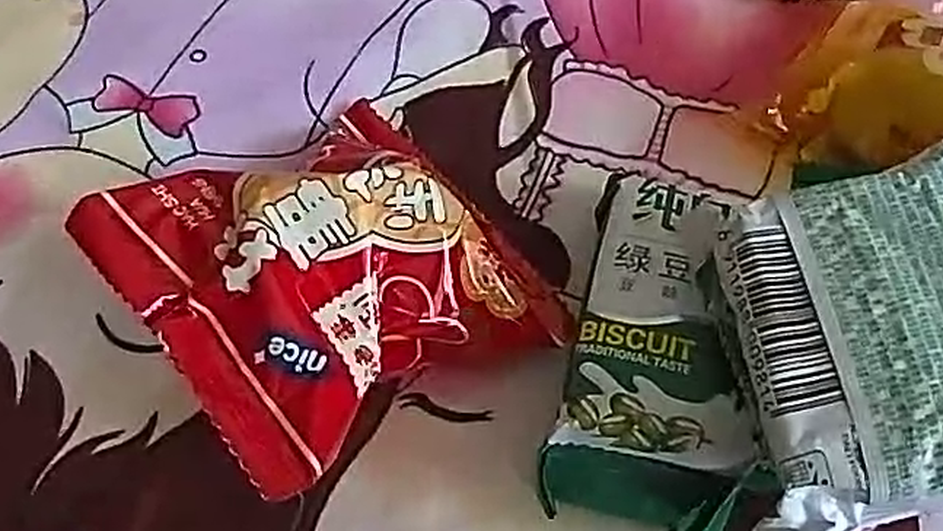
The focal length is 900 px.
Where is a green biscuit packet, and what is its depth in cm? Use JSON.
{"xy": [653, 435], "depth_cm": 16.1}
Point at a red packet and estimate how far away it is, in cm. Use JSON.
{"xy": [289, 291], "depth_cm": 15.1}
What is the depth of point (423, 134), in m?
0.210
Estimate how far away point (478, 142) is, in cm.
21.1
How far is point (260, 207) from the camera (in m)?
0.152
